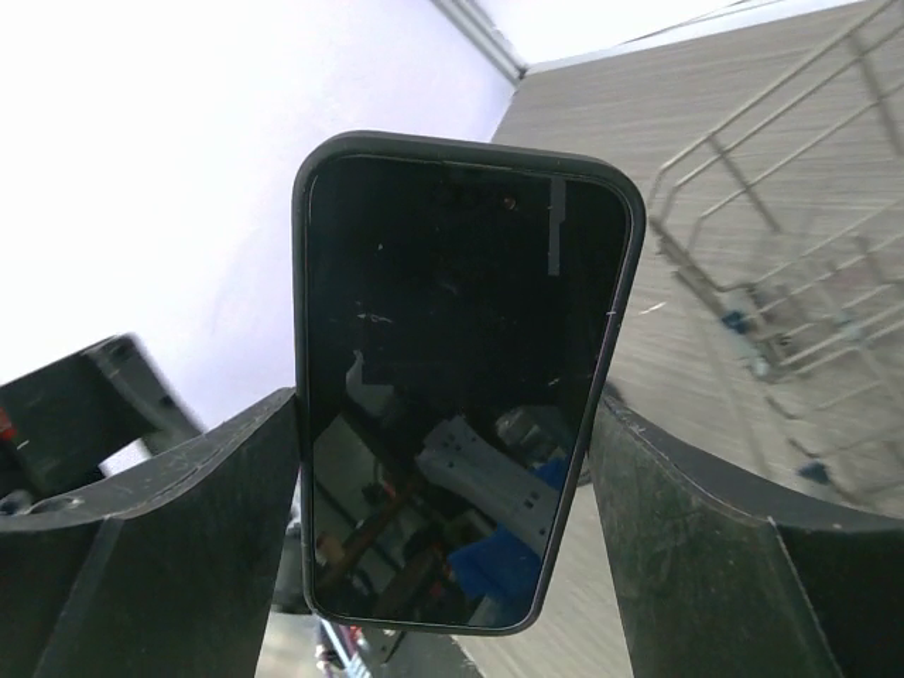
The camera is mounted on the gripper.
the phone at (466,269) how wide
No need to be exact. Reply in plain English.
To grasp the phone at (466,269), the gripper must open about 7cm.
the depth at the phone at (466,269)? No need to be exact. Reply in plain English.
From the viewpoint of this photo, the phone at (466,269) is 12cm away.
